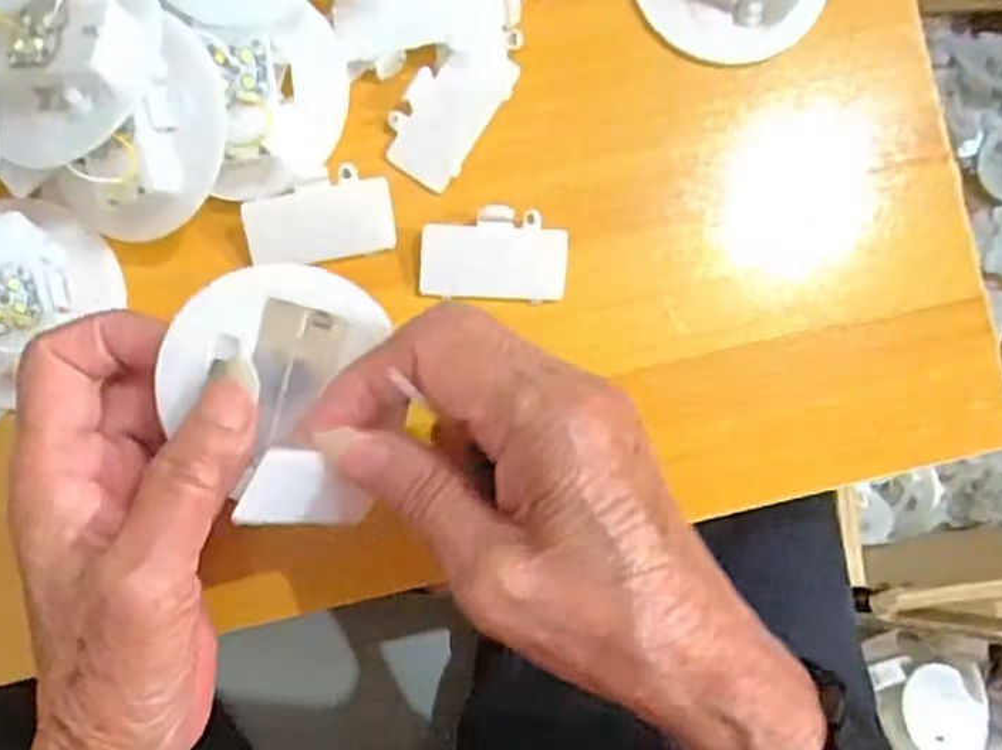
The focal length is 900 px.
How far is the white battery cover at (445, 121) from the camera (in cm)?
29.7
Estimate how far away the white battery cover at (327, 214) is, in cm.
29.2
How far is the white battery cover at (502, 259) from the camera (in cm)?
29.7
